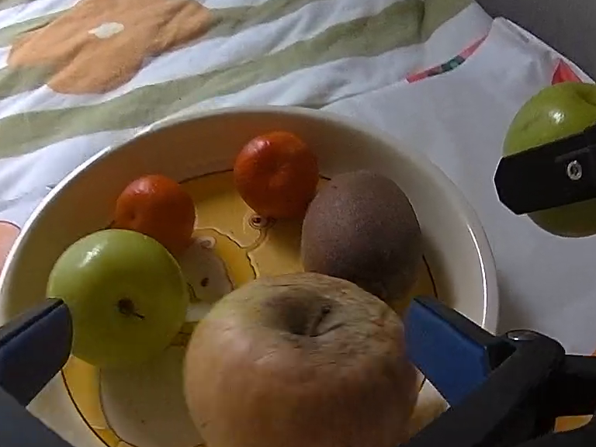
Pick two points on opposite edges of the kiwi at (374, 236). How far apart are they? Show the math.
Physical size ≈ 5.2 cm
Edge pixels: (309, 207), (423, 258)
Size in pixels = √((423 − 309)² + (258 − 207)²) = 125 px
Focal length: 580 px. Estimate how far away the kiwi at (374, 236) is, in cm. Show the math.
Depth = focal length × physical size ÷ size in pixels = 580 × 5.2 ÷ 125 = 24.1 cm
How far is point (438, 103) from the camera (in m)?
0.33
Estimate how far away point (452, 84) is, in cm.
34.3
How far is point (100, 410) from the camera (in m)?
0.21
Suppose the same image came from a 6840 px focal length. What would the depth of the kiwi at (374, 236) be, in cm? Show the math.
Depth = focal length × physical size ÷ size in pixels = 6840 × 5.2 ÷ 125 = 284.5 cm
